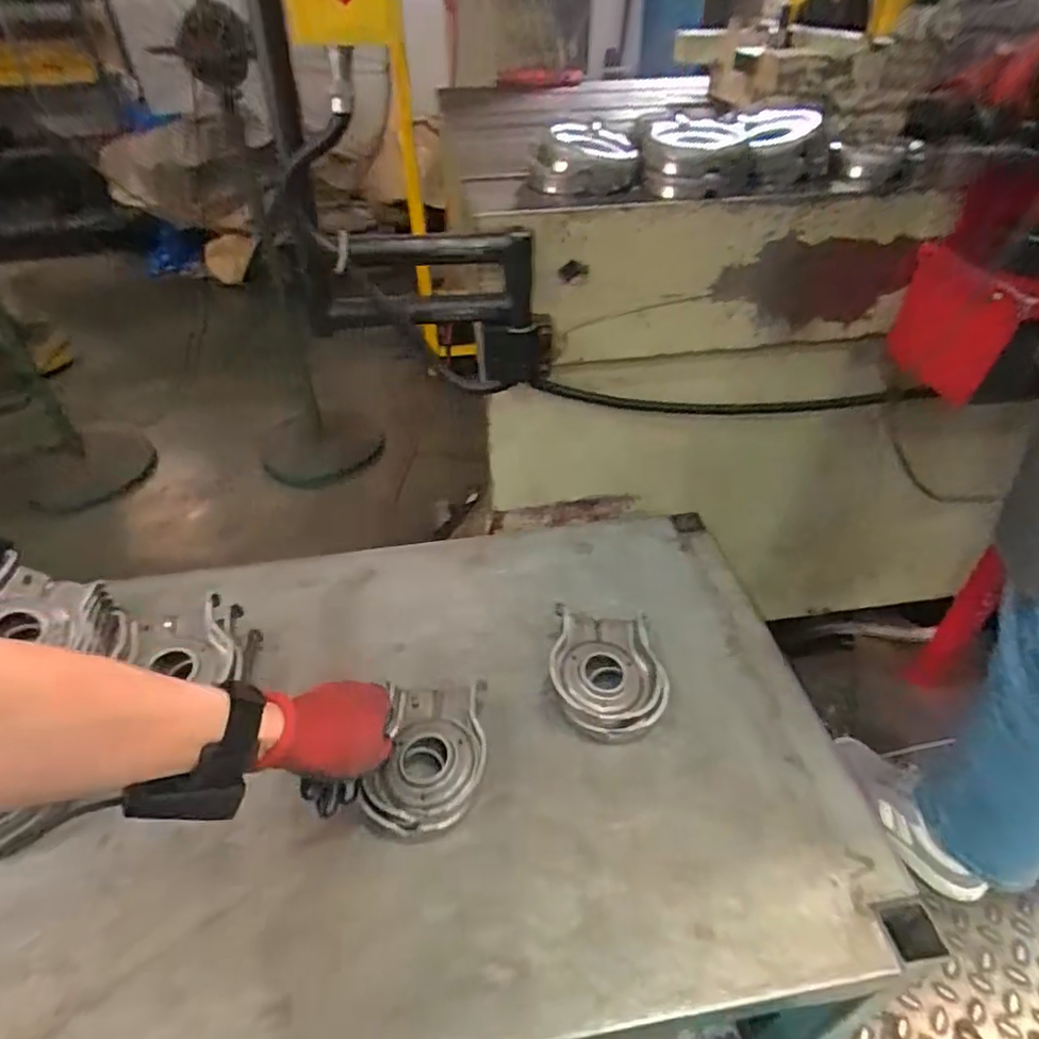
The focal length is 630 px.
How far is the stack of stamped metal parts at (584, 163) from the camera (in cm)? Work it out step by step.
Edges: (532, 159), (640, 159)
True size ≈ 11.3 cm
Size in pixels = 640 - 532 = 108 px
Depth = focal length * true size / size in pixels = 630 * 11.3 / 108 = 65.9 cm
